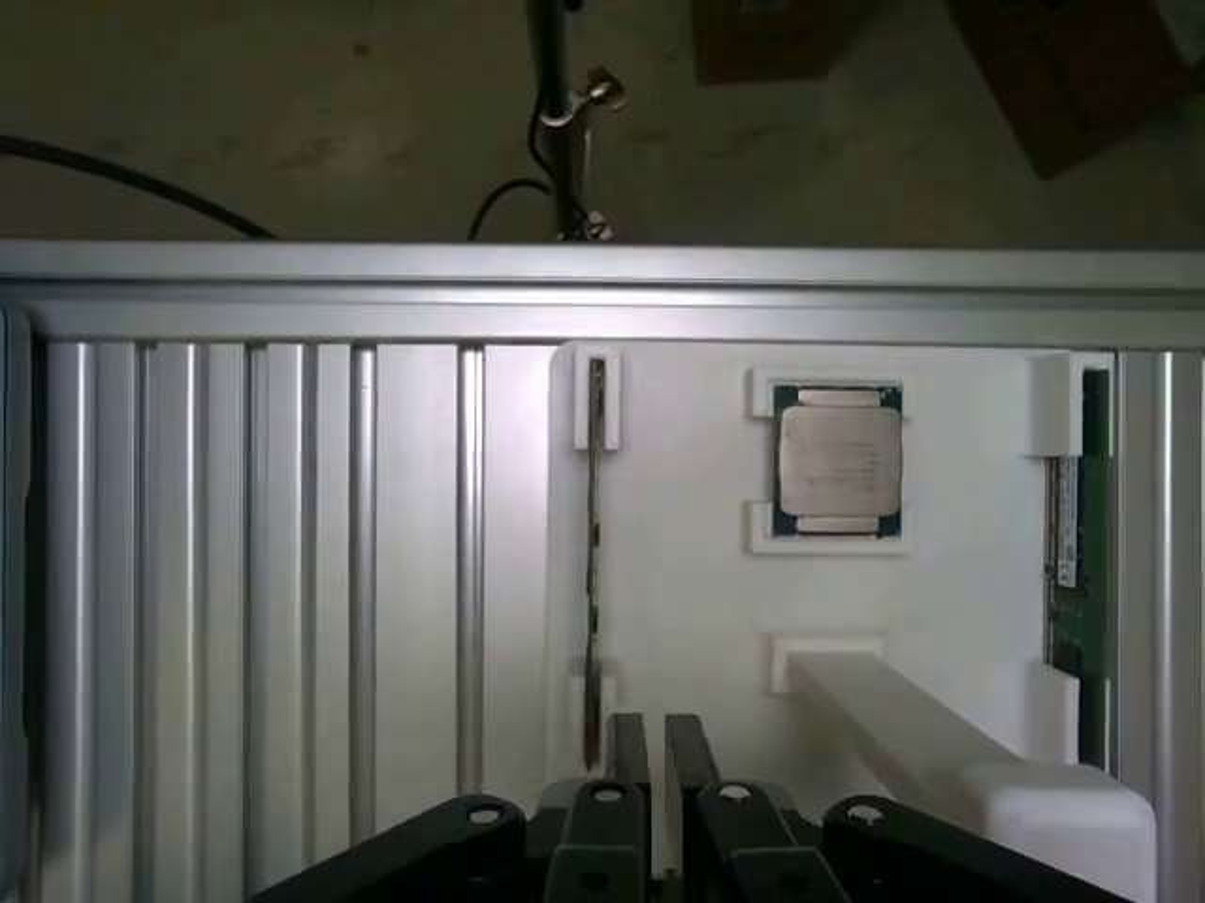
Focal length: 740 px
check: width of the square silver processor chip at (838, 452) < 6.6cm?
yes
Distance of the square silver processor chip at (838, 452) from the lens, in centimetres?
25.5
